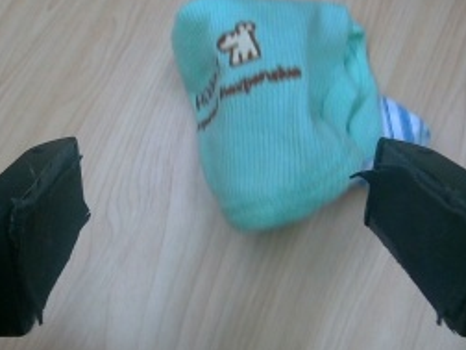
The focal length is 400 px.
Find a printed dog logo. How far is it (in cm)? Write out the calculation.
Position in the image: (237, 43)
Edge pixels: (220, 49), (254, 38)
Apparent size = √((254 − 220)² + (49 − 38)²) = 36 px
Physical size ≈ 1.7 cm
Depth = focal length × physical size ÷ apparent size = 400 × 1.7 ÷ 36 = 18.9 cm
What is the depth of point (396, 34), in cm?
24.2
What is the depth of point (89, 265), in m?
0.23
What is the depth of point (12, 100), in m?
0.30
